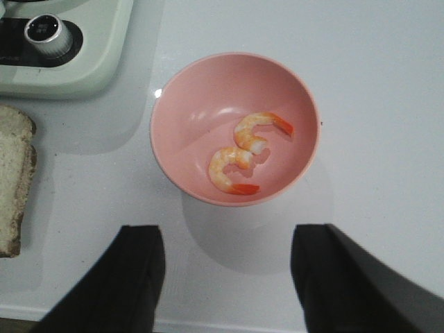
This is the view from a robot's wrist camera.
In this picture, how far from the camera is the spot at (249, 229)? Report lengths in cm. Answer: 30.5 centimeters.
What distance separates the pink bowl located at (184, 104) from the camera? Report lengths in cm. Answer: 30.6 centimeters.
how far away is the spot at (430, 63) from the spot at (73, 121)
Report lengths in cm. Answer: 37.5 centimeters.
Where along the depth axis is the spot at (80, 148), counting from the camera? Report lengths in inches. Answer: 13.4 inches.
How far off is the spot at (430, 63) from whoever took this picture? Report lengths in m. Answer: 0.359 meters.
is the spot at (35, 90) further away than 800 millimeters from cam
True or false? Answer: False.
